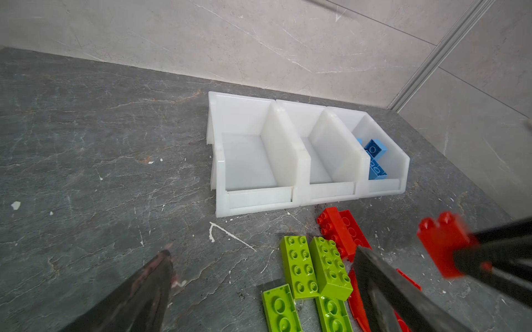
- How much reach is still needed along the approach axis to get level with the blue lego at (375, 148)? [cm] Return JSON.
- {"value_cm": 28.8}
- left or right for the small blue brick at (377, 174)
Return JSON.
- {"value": "right"}
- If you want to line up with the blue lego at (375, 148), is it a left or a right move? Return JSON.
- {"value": "right"}
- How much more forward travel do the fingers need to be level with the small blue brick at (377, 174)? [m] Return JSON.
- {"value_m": 0.247}
